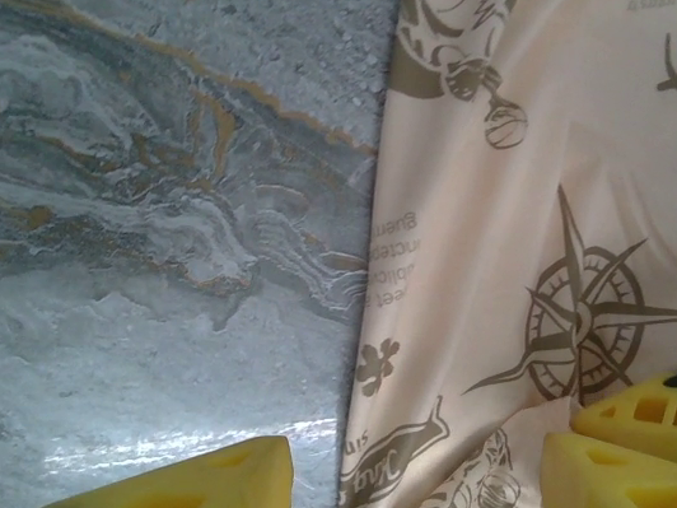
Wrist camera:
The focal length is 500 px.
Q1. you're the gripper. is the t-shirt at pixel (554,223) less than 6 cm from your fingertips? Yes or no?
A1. No.

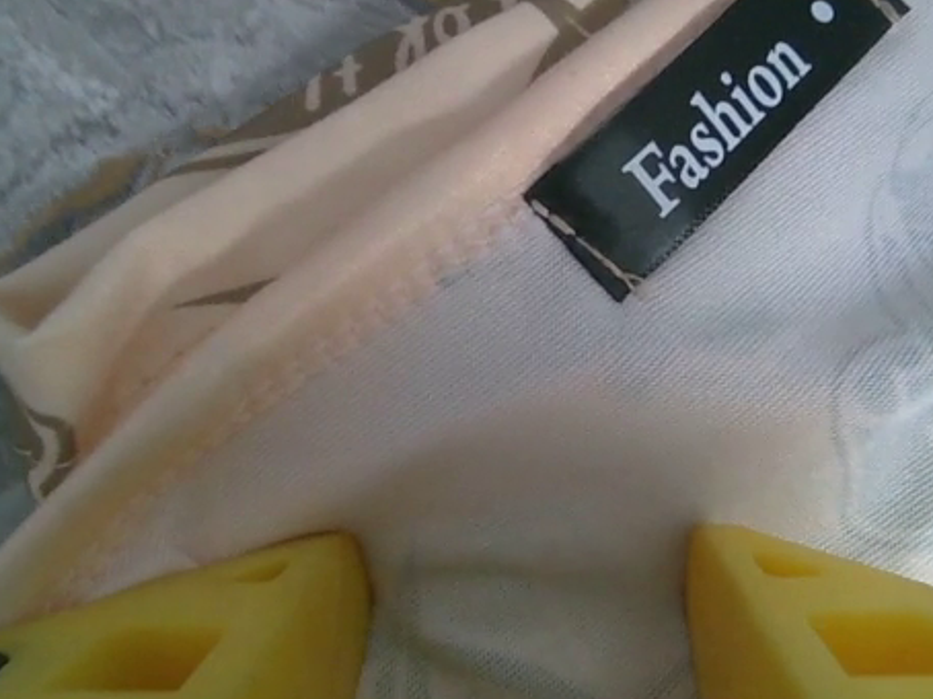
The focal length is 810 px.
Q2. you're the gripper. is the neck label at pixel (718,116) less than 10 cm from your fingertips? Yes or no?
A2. Yes.

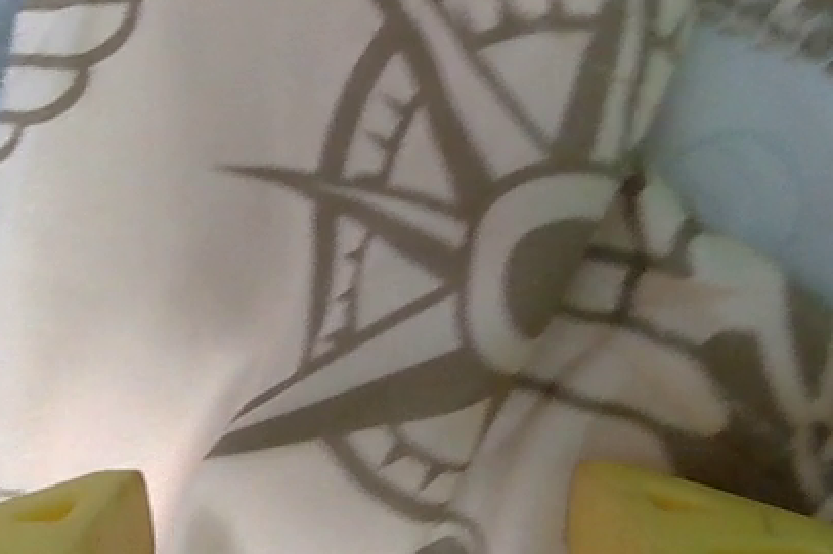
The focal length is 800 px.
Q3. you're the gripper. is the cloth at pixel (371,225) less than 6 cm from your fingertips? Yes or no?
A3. Yes.

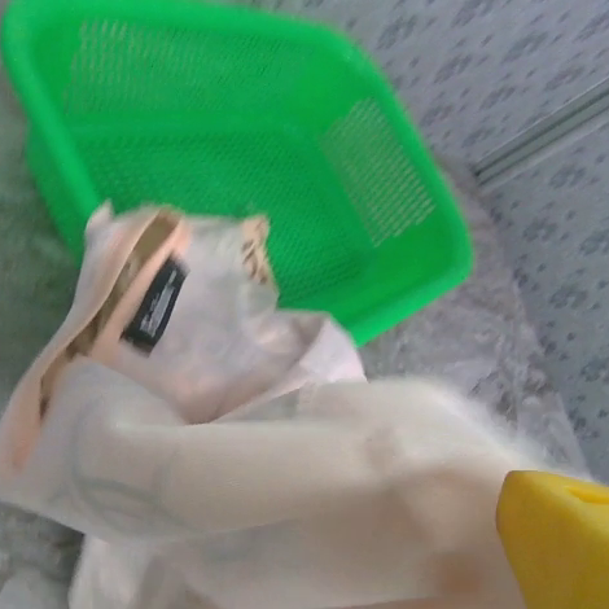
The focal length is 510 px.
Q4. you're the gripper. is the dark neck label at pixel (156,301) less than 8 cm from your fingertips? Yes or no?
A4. No.

